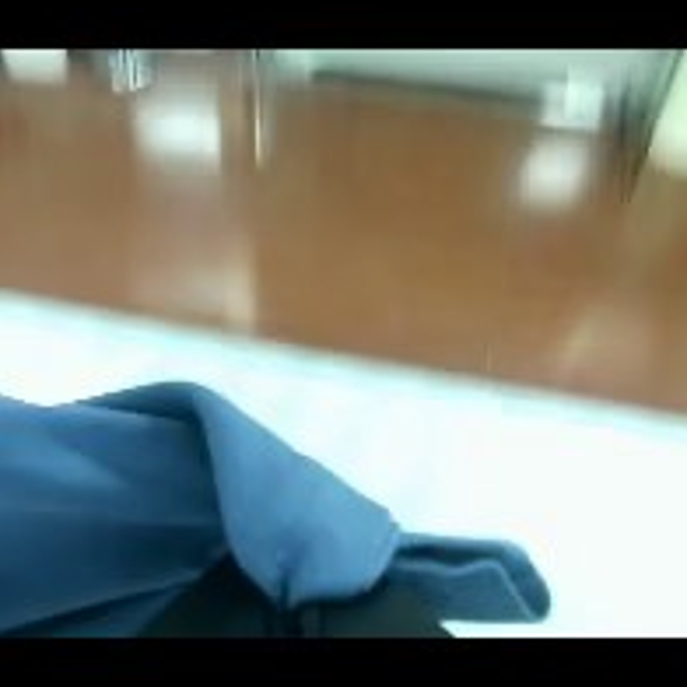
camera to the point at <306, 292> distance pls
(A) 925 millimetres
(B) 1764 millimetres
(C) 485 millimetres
(A) 925 millimetres
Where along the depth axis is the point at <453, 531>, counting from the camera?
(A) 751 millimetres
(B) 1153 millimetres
(A) 751 millimetres
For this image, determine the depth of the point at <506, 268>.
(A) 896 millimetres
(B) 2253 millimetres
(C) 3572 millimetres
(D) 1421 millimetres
(A) 896 millimetres
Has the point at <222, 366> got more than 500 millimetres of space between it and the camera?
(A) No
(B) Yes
(B) Yes
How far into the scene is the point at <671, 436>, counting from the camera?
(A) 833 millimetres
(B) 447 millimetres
(A) 833 millimetres
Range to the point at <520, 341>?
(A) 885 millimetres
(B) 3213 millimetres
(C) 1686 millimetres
(A) 885 millimetres
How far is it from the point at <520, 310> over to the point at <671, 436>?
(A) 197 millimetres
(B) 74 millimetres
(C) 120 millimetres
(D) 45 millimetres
(A) 197 millimetres
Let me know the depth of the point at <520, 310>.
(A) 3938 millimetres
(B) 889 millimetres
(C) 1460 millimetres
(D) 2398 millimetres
(B) 889 millimetres
